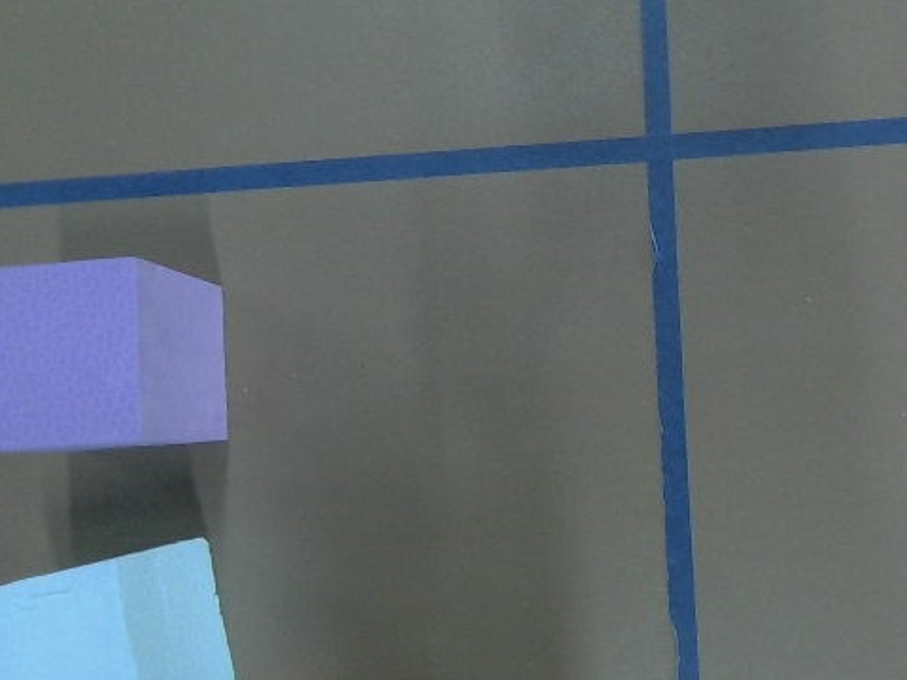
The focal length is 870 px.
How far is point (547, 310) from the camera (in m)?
0.34
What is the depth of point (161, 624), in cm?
29.9
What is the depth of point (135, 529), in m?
0.34
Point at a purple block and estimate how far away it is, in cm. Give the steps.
Location: (101, 354)
Edge pixels: (95, 261), (102, 446)
Size in pixels = sqrt((102 - 95)**2 + (446 - 261)**2) = 185 px
Physical size ~ 6.1 cm
Depth = focal length * physical size / size in pixels = 870 * 6.1 / 185 = 28.7 cm
